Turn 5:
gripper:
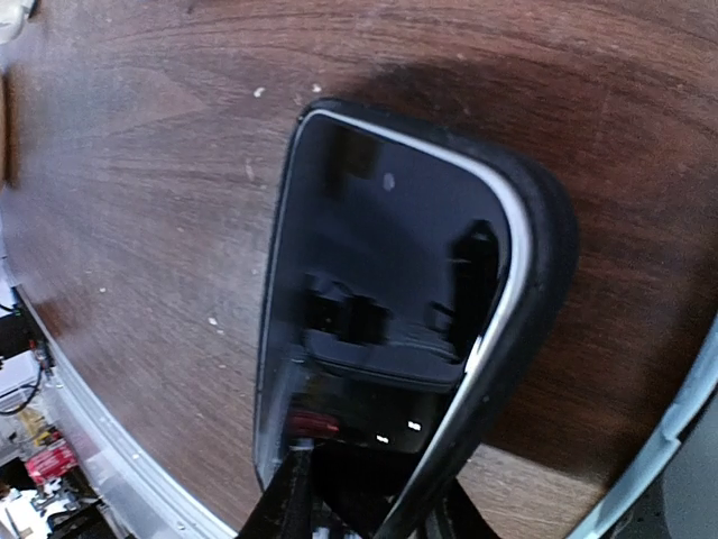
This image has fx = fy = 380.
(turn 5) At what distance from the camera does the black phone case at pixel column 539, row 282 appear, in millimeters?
55
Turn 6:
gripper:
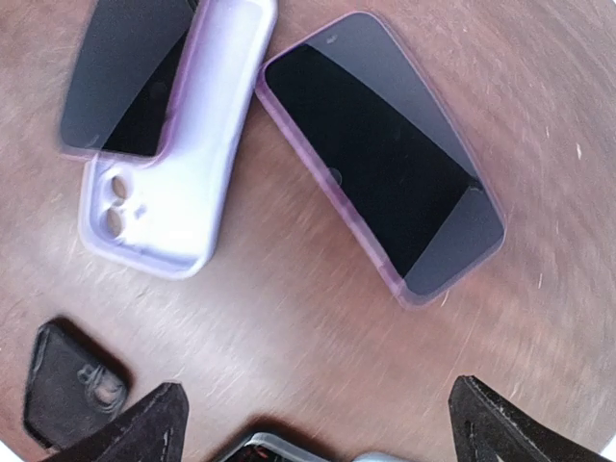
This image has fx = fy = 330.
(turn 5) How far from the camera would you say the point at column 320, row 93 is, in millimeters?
94
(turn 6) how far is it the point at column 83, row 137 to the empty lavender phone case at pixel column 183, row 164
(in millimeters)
57
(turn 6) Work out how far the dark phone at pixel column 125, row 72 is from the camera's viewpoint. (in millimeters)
130
